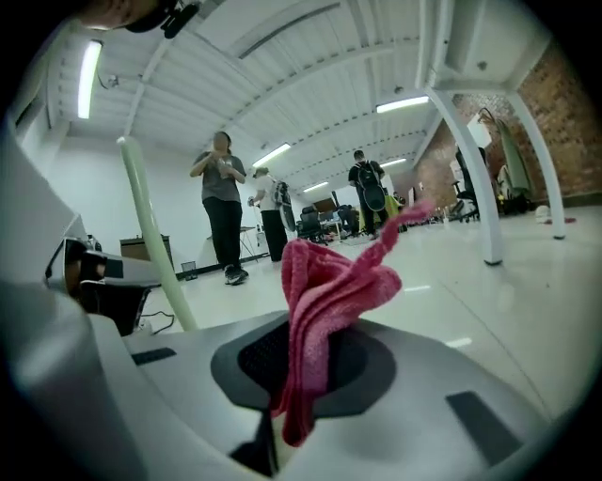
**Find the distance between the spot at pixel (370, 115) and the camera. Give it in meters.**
I'd estimate 2.56 m.

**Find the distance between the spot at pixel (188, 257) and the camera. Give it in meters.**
I'd estimate 2.37 m.

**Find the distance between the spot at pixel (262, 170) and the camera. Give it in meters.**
I'd estimate 2.14 m.

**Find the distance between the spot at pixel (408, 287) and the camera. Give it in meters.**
I'd estimate 0.37 m.

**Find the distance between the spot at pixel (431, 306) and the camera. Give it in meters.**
I'd estimate 0.24 m.

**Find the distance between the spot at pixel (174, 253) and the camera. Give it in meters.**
I'd estimate 2.15 m.

